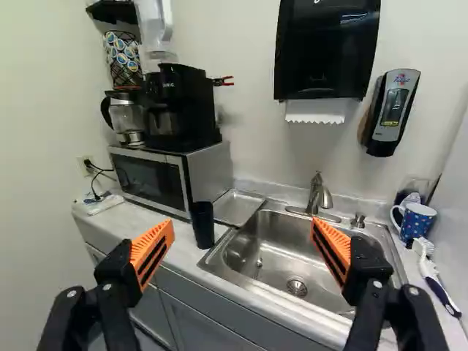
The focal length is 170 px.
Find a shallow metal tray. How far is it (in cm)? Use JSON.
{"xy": [238, 208], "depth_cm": 85.0}
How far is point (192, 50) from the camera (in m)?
0.87
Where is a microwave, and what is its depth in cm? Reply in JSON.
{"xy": [150, 179], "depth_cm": 75.1}
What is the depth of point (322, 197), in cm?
56.8
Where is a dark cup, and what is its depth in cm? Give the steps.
Location: (202, 224)
Edges: (201, 201), (203, 248)
Apparent span = sqrt((203 - 201)^2 + (248 - 201)^2) = 47 px
Real span: about 16.6 cm
Depth = focal length * real span / apparent span = 170 * 16.6 / 47 = 60.0 cm
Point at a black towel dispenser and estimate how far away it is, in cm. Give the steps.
Location: (325, 51)
Edges: (275, 50), (375, 50)
Apparent span = 375 - 275 = 100 px
Real span: about 26.9 cm
Depth = focal length * real span / apparent span = 170 * 26.9 / 100 = 45.7 cm
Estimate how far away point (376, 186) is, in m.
0.74
